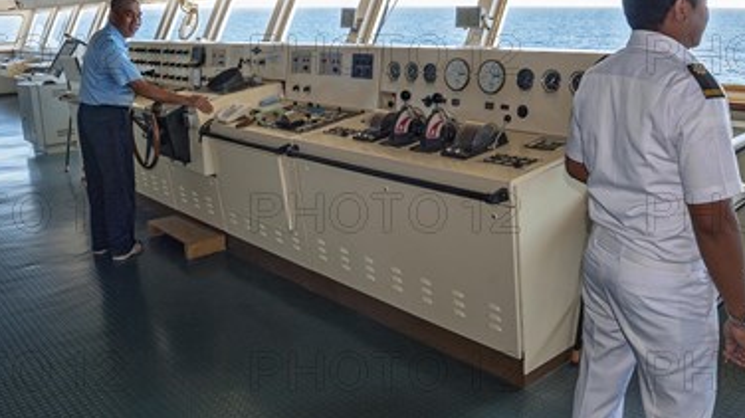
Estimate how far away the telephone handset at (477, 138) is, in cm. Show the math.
Edges: (441, 151), (504, 130)
Physical size ~ 27.9 cm
Apparent size = sqrt((504 - 441)**2 + (151 - 130)**2) = 66 px
Focal length ~ 660 px
Distance = focal length * physical size / apparent size = 660 * 27.9 / 66 = 279.0 cm
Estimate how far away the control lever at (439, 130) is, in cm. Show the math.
Edges: (437, 108), (437, 152)
Physical size ~ 19.3 cm
Apparent size = 152 - 108 = 44 px
Distance = focal length * physical size / apparent size = 660 * 19.3 / 44 = 289.5 cm
